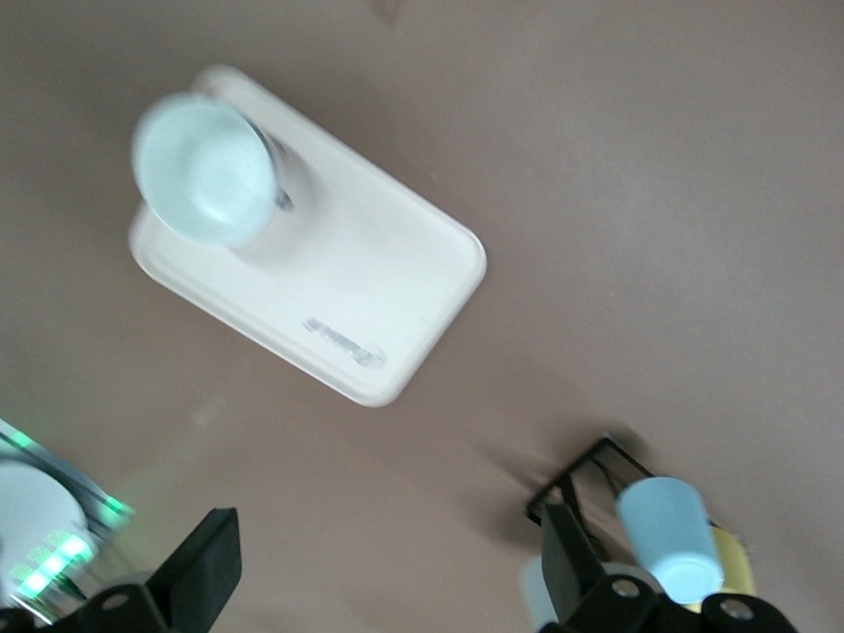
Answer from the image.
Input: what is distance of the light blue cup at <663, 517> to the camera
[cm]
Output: Looks like 43.6cm.
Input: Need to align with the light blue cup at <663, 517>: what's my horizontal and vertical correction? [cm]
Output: It needs 21.4cm to the right and 12.9cm down.
